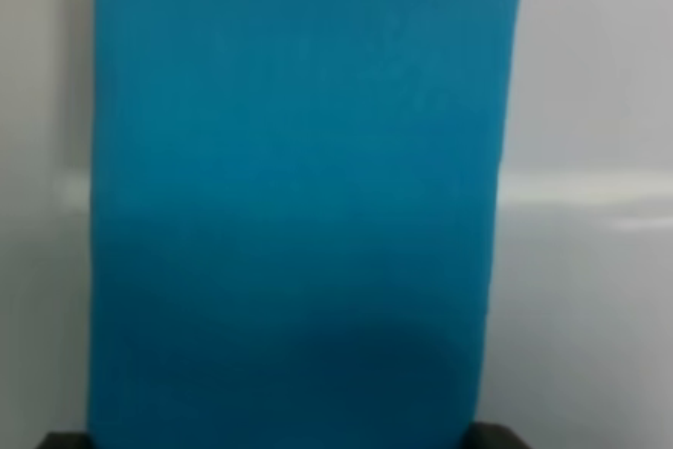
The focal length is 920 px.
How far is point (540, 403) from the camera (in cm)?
12.3
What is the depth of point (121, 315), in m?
0.109
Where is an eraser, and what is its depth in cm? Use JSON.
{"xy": [296, 277], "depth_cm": 10.8}
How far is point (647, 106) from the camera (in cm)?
12.2
